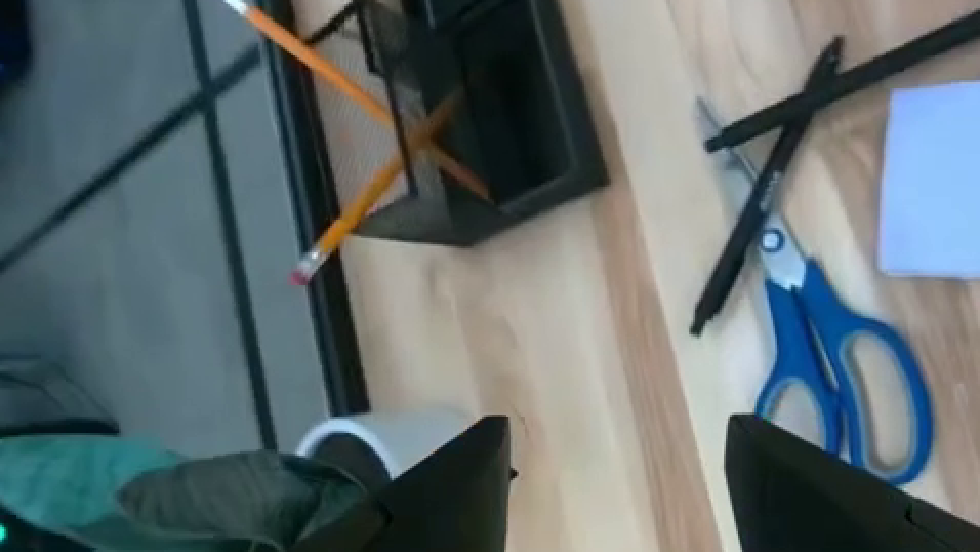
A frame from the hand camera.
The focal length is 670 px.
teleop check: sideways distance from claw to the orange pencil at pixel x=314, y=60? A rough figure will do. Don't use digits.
thirteen centimetres left
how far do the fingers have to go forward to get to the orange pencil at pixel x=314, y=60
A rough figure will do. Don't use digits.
twenty-six centimetres
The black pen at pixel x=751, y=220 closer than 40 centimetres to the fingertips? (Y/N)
Y
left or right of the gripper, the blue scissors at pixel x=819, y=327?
right
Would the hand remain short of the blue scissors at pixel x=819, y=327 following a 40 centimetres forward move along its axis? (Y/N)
N
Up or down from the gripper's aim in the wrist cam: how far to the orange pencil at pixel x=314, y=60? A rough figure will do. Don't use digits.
seven centimetres up
